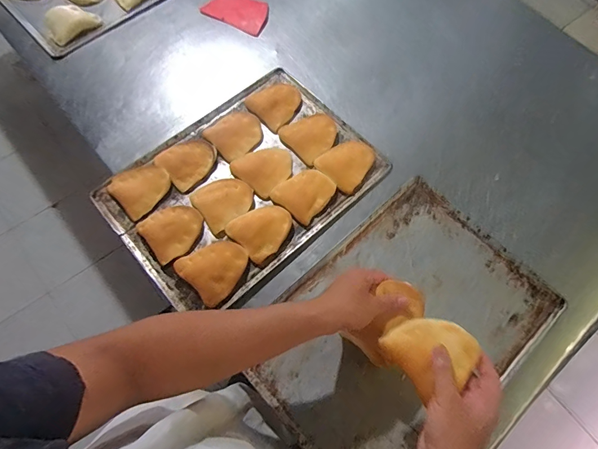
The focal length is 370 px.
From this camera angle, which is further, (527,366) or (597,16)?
(597,16)

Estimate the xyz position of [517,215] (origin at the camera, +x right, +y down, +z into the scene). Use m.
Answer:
(0.400, -0.016, 0.658)

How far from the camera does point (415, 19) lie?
0.855 meters

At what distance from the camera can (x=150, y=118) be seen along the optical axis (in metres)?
0.746

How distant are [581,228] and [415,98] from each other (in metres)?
0.397

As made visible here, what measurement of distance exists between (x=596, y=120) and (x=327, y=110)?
1.817 ft

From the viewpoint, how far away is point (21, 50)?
0.816 metres

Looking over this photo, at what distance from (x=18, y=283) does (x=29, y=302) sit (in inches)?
9.85

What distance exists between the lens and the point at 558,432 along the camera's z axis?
1.266 meters

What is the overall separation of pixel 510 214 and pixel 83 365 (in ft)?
2.222

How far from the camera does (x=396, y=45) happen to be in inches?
32.15

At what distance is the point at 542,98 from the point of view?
0.766 m

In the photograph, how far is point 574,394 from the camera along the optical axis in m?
1.375

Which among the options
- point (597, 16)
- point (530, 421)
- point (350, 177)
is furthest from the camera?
point (597, 16)

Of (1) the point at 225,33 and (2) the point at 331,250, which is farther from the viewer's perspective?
(1) the point at 225,33

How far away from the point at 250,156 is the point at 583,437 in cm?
146.5

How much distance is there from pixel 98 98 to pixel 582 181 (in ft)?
3.140

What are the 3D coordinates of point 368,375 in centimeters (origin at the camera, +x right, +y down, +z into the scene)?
(10.6, 22.7, 55.2)

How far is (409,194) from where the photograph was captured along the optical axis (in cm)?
67.1

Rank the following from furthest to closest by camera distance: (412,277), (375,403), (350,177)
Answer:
(350,177), (412,277), (375,403)

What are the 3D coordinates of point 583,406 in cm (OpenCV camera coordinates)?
(107.5, 68.6, 134.7)

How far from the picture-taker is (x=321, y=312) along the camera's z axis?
43.3 cm

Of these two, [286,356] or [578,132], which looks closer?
[286,356]
